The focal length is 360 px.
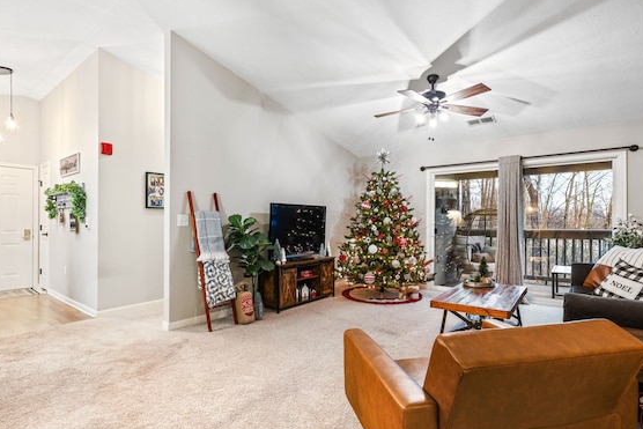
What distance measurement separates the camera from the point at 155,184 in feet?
16.1

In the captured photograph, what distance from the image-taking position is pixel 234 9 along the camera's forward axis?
338 centimetres

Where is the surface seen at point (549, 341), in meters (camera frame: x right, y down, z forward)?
(0.68, 0.38, 1.06)

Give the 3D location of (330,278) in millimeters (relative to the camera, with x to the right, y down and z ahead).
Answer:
(131, 956, 5356)

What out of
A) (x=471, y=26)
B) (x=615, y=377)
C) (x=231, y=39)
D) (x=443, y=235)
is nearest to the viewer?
(x=615, y=377)

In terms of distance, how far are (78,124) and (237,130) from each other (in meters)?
2.18

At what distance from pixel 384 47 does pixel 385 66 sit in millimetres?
358

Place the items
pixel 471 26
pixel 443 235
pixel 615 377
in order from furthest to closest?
pixel 443 235 → pixel 471 26 → pixel 615 377

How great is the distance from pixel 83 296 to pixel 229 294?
211 centimetres

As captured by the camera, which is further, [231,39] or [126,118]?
[126,118]

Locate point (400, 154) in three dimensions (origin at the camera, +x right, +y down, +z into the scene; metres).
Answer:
(1.40, -1.06, 6.38)

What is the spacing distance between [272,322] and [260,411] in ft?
6.31

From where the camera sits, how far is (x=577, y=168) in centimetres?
498

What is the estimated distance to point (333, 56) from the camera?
386 centimetres

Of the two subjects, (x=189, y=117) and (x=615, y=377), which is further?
(x=189, y=117)

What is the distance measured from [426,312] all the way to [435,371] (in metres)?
3.56

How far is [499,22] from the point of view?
298 centimetres

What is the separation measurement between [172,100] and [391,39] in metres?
2.31

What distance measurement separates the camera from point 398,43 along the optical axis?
11.3ft

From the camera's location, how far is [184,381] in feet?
8.45

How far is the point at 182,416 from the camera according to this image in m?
2.10

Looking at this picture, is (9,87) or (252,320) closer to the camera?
(252,320)

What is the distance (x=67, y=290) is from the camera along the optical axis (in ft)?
16.4
